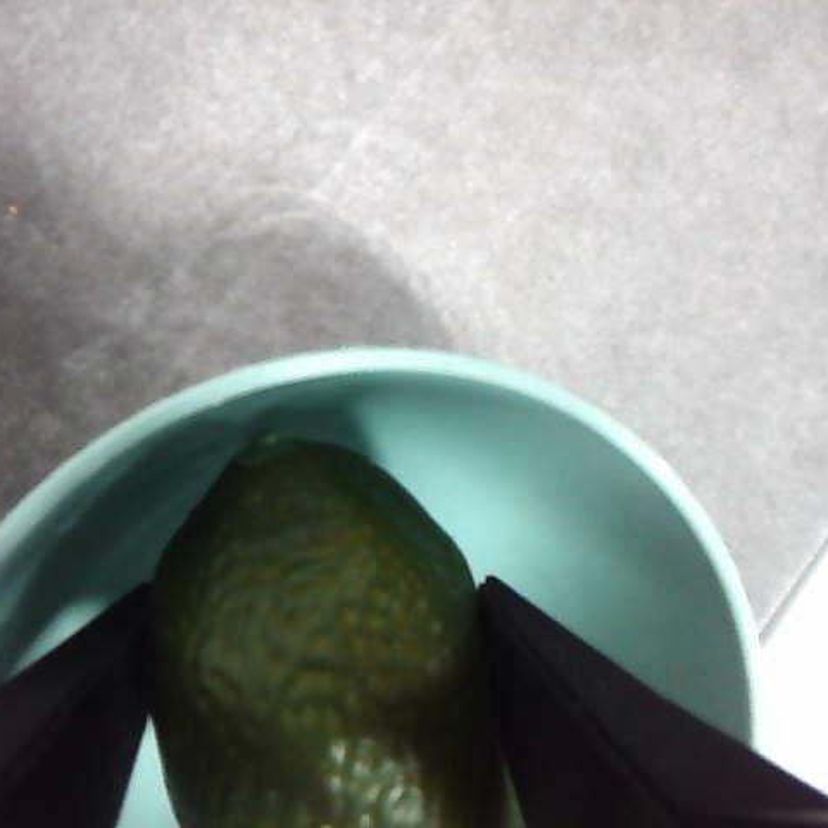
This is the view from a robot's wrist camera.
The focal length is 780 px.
Current distance from fingertips to the avocado located at [318, 646] (mm)? Answer: 35
